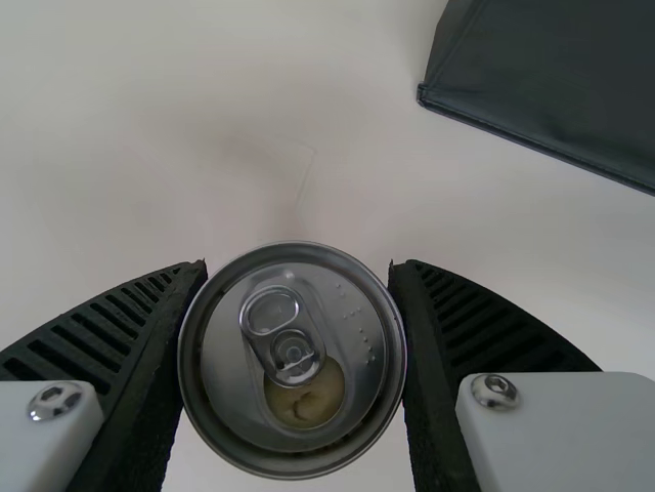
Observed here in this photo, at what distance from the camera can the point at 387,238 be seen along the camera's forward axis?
30.3 cm

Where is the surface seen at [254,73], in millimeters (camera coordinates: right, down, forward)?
(-59, -137, 318)

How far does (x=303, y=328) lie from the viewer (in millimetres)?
94

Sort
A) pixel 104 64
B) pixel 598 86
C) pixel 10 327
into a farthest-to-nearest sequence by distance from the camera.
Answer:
pixel 104 64
pixel 10 327
pixel 598 86

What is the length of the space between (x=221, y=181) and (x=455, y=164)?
182mm

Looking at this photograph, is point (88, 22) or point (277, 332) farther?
point (88, 22)

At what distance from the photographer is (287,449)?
9.0 cm

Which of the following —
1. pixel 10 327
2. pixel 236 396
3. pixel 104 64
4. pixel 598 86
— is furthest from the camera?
pixel 104 64

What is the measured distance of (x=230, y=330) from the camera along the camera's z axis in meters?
0.095

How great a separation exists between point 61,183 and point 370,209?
9.11 inches

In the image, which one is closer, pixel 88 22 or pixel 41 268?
pixel 41 268

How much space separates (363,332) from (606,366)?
0.958 ft

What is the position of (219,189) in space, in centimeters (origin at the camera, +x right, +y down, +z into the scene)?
(-8.2, -4.2, 30.1)

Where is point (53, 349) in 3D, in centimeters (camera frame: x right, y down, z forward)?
(-5.3, 2.0, 7.7)

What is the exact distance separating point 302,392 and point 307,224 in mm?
214

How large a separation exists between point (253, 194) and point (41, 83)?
187 mm

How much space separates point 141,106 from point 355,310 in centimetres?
28.7

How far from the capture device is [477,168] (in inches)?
12.45

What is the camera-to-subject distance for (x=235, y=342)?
95 millimetres

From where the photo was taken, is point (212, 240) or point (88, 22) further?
point (88, 22)

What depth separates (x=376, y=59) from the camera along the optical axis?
1.068 ft

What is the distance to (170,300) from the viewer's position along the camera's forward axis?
0.098 m

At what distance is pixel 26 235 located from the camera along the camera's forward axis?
0.289m
